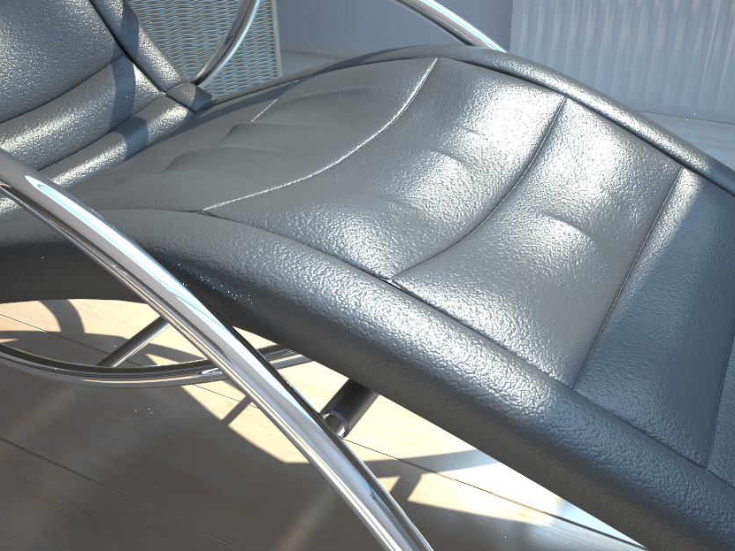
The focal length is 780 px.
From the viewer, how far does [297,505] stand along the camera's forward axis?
1142 millimetres

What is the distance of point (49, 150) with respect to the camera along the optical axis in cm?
128

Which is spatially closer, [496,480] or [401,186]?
[401,186]

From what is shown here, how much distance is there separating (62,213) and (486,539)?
0.73 metres

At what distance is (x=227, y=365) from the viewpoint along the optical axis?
64 cm

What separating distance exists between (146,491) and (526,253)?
705 mm

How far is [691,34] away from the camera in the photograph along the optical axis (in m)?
2.29

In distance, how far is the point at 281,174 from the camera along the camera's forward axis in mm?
876

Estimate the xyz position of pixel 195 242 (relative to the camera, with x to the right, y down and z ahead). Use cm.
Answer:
(-15, -3, 69)

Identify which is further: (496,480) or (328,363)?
(496,480)

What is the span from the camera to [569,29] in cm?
245

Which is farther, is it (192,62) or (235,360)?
(192,62)

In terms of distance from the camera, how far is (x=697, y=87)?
235 centimetres

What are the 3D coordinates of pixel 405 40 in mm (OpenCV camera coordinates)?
(140, -862, 2883)

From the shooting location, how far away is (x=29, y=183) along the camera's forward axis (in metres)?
0.67

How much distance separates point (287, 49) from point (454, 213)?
8.16 feet

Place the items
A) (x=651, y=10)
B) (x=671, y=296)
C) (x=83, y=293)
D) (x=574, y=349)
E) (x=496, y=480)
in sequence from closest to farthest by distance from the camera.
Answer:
(x=574, y=349), (x=83, y=293), (x=671, y=296), (x=496, y=480), (x=651, y=10)

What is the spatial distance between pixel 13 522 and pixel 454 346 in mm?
818

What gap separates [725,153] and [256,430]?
1589 millimetres

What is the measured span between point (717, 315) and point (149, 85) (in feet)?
3.45

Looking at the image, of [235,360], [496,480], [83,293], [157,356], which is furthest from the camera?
[157,356]

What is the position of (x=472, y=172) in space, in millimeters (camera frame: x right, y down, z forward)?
(123, -120, 918)

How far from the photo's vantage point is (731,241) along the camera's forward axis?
3.11ft
